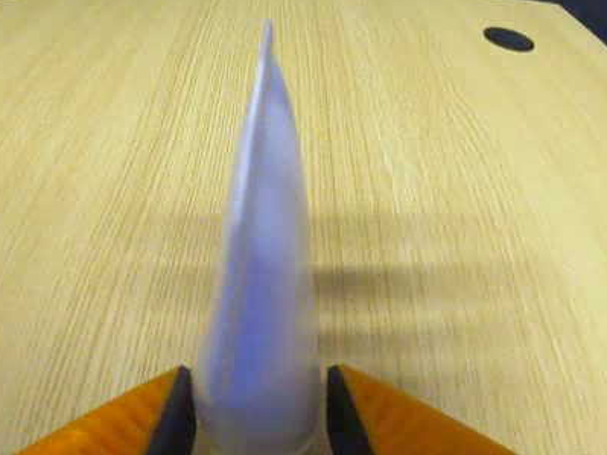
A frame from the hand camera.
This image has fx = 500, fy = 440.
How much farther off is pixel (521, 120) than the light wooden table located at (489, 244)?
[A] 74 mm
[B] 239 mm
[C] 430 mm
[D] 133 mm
[A] 74 mm
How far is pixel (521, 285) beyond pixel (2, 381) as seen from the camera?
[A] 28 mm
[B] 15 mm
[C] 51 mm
[C] 51 mm
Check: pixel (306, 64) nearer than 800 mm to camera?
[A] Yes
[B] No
[A] Yes
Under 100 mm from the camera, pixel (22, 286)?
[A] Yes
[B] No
[B] No
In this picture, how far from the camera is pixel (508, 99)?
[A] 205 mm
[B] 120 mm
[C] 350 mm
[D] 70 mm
[C] 350 mm
